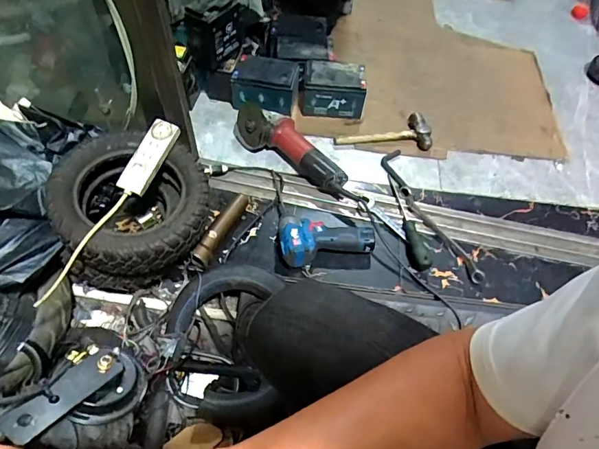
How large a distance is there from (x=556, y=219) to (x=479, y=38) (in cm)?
72.9

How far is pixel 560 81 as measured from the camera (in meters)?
1.169

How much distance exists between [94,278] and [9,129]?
1.006 feet

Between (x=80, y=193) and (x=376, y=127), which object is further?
(x=376, y=127)

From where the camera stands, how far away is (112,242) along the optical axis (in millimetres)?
651

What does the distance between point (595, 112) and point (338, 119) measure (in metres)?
0.703

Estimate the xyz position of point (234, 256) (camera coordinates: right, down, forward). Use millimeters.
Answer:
(-128, 63, 814)

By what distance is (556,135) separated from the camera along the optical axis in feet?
3.513

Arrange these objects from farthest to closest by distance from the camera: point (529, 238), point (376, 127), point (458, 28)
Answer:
1. point (458, 28)
2. point (376, 127)
3. point (529, 238)

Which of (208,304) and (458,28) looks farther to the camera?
(458,28)

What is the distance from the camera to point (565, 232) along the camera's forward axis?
0.907 meters

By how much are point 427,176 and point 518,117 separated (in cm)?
31.5

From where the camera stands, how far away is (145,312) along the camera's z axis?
80.5 centimetres

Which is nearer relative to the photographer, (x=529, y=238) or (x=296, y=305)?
(x=296, y=305)

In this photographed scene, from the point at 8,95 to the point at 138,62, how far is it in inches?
11.72

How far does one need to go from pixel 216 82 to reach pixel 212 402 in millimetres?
759

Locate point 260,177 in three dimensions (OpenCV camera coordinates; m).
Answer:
(-0.088, -0.107, 0.942)

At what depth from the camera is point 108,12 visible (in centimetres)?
63.2

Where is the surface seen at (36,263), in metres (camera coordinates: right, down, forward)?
(-0.436, 0.064, 0.686)

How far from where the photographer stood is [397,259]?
84.0cm

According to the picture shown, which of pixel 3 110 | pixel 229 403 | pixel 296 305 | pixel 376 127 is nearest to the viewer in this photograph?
pixel 296 305

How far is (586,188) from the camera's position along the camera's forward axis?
38.59 inches

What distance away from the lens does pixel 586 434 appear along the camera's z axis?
0.813ft
